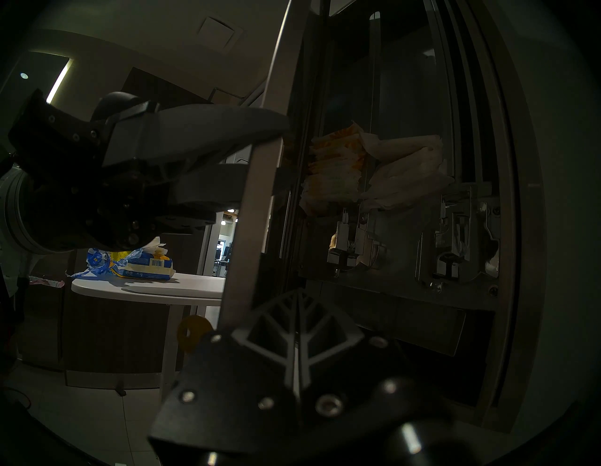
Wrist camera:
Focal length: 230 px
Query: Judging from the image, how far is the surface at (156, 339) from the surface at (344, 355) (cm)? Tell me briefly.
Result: Somewhere around 204.6 centimeters.
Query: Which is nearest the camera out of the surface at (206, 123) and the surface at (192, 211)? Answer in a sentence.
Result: The surface at (206, 123) is the nearer one.
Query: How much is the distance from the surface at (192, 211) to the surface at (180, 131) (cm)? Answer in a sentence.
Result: I get 8.1 centimeters.
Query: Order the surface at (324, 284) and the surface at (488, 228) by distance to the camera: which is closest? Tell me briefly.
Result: The surface at (488, 228), it seems.
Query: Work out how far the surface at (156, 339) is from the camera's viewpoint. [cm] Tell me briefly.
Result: Looks like 161.1 centimeters.
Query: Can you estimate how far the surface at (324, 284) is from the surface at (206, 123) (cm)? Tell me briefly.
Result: Just about 27.5 centimeters.
